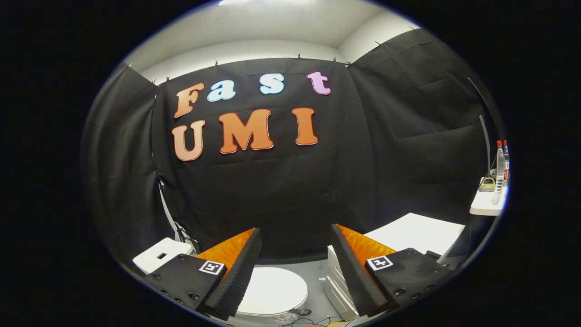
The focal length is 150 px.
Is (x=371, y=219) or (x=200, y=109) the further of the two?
(x=371, y=219)

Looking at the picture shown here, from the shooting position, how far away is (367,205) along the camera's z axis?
1174mm

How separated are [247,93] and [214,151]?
59.7 cm

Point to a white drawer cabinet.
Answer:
(338, 281)

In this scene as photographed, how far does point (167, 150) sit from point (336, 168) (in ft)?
5.062

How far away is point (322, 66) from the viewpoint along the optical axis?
1.140 m

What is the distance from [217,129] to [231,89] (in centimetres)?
43.0

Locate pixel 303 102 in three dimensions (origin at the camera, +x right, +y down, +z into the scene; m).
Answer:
(0.075, -0.623, 1.100)

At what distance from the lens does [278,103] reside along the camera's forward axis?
1.065m

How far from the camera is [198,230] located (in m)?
1.163

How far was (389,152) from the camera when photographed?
1005 millimetres

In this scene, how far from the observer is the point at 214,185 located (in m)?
1.059

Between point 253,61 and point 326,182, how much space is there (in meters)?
1.476

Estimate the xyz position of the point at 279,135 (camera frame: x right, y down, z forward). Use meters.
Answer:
(-0.113, -0.289, 1.072)

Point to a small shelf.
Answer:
(486, 205)

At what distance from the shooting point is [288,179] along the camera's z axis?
3.601 ft

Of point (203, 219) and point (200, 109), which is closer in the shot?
point (200, 109)

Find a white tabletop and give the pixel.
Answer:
[417, 231]

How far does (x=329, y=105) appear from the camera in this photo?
1.134 m
